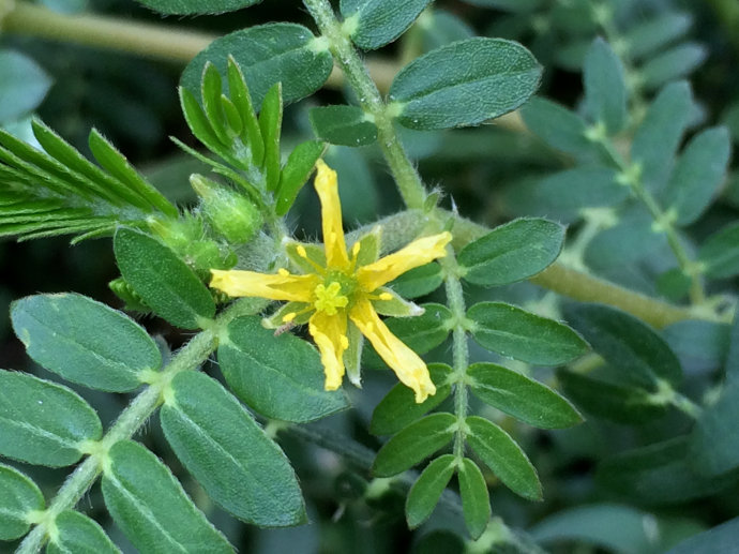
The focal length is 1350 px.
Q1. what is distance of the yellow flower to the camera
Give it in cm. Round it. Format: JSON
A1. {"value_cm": 7}

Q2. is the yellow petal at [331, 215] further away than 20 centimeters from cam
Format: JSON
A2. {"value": false}

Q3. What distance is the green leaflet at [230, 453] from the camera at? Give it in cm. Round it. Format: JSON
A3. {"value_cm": 7}

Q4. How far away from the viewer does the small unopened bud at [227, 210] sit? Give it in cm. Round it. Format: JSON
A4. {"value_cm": 7}

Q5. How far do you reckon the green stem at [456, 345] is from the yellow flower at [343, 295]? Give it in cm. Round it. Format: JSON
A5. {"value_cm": 1}

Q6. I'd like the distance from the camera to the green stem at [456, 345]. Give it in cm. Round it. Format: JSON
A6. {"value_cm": 7}

